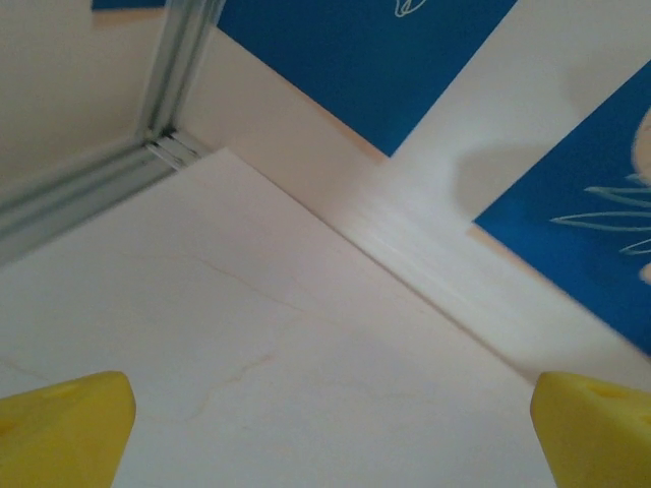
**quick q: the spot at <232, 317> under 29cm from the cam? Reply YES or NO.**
NO

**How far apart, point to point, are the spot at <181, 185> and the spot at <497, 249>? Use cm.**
roughly 37.9cm

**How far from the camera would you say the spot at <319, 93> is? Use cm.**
roughly 45.5cm

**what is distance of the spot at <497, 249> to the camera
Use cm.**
roughly 48.4cm

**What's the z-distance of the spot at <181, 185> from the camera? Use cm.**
roughly 44.7cm

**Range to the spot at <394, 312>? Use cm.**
roughly 49.4cm

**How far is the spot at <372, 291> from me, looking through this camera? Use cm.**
roughly 50.0cm

